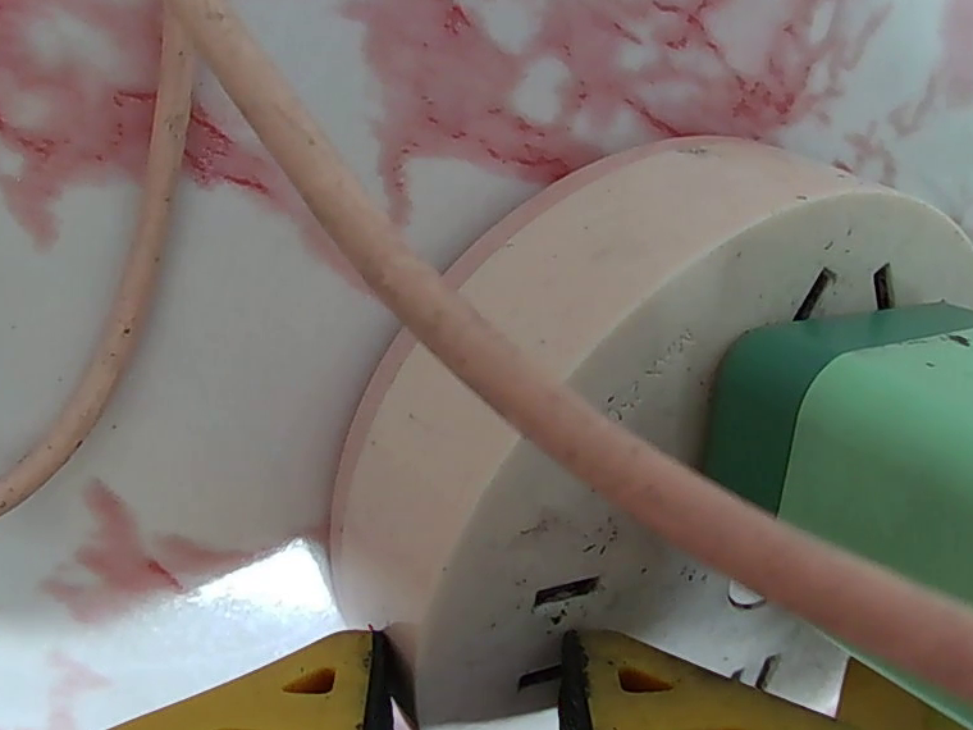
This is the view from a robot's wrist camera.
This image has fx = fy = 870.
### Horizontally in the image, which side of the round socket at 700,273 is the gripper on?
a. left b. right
a

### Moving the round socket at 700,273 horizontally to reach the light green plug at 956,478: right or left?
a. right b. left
a

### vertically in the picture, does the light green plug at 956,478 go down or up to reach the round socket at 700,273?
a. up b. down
a

